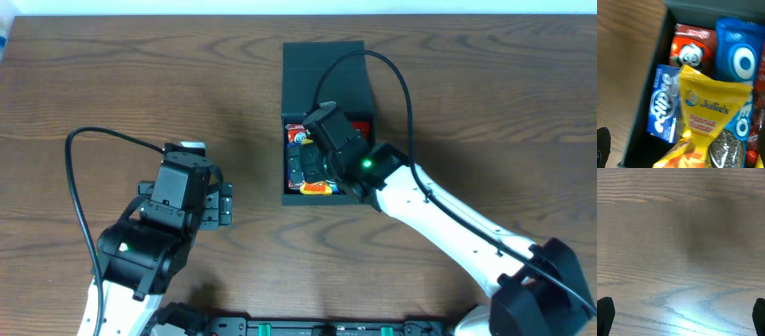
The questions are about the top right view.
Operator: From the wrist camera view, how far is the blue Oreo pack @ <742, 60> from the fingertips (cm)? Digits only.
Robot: 9.4
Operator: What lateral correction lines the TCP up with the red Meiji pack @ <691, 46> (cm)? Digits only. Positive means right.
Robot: +1.1
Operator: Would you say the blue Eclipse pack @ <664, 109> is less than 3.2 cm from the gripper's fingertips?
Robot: no
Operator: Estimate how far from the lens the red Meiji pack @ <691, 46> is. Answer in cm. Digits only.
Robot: 16.9
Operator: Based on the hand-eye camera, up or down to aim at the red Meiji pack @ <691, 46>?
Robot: up
